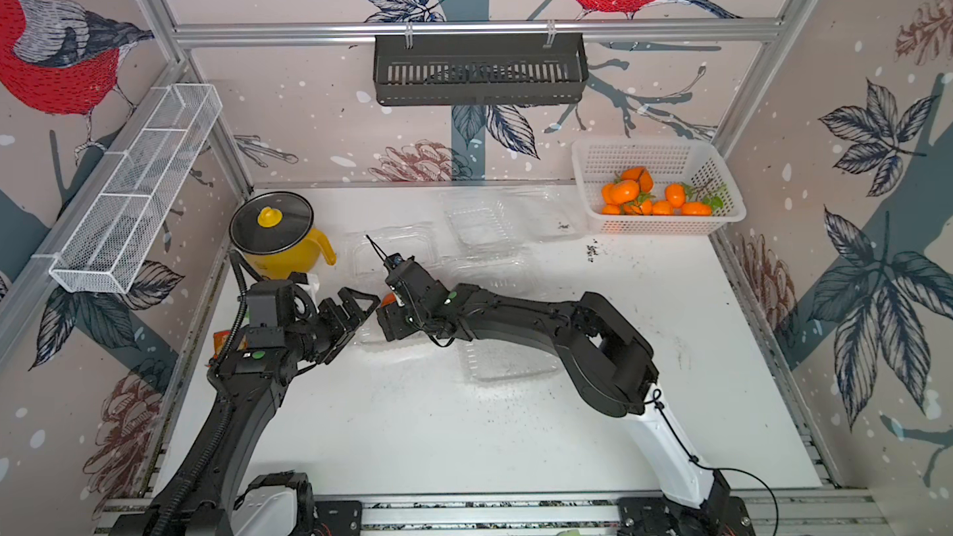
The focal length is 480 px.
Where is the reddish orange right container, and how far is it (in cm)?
(642, 175), 114.3 cm
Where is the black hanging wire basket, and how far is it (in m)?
(540, 68), 0.956 m
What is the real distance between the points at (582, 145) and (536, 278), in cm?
37.0
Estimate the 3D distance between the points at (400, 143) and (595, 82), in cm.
47.9
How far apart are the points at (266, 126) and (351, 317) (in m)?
0.622
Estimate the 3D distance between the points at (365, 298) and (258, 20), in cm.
58.8
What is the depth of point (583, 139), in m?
1.175
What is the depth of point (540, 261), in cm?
107.4
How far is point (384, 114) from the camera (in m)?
1.132
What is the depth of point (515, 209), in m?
1.169
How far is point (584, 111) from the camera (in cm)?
113.4
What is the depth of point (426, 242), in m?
1.108
